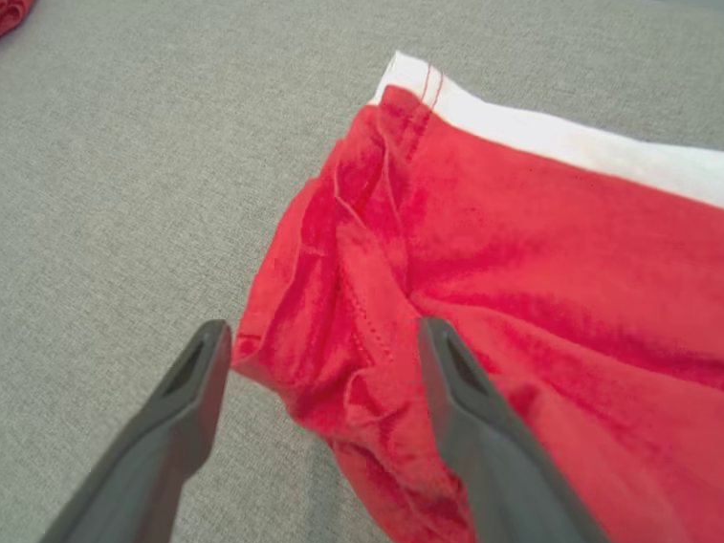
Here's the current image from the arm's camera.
<question>Estimate the distance between the camera and the surface at [78, 17]. Answer in mm.</question>
<answer>359 millimetres</answer>
<question>Tell me: the surface at [47, 154] or the surface at [581, 520], which is nearer the camera?</question>
<answer>the surface at [581, 520]</answer>
<question>Tell me the distance from the camera to the surface at [433, 40]. Answer in mm.</question>
<answer>275 millimetres</answer>
